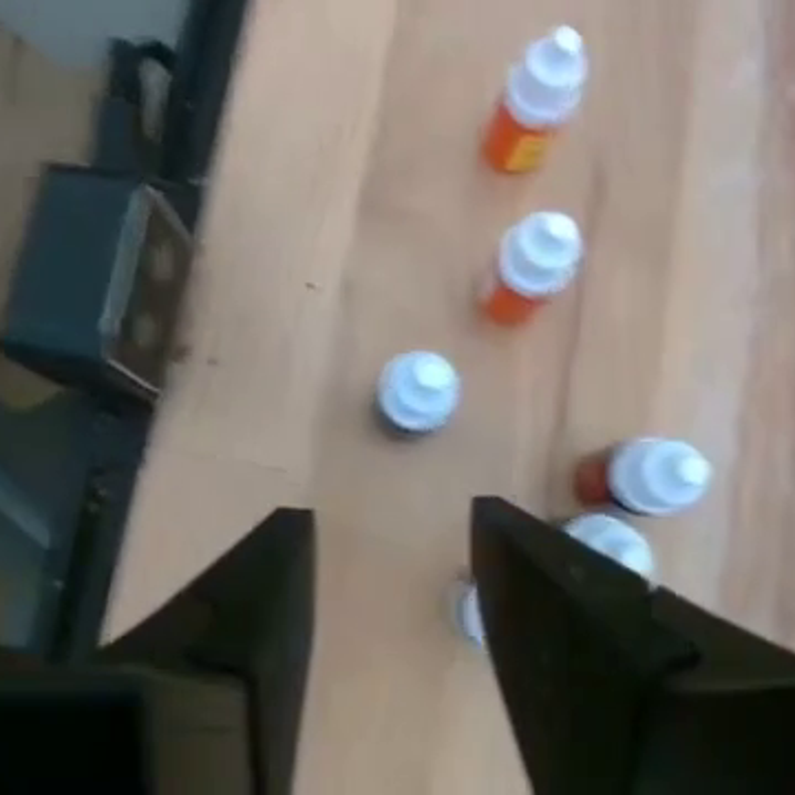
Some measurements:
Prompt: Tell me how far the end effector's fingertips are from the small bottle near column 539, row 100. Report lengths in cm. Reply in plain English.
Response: The small bottle near column 539, row 100 is 12.6 centimeters away.

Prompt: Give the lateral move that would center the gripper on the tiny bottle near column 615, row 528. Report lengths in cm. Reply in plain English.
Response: Something like 5.4 centimeters to the right.

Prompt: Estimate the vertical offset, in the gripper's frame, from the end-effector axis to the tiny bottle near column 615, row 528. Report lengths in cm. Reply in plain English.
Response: Moving 2.7 centimeters down aligns it.

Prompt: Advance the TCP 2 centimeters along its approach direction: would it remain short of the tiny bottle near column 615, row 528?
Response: yes

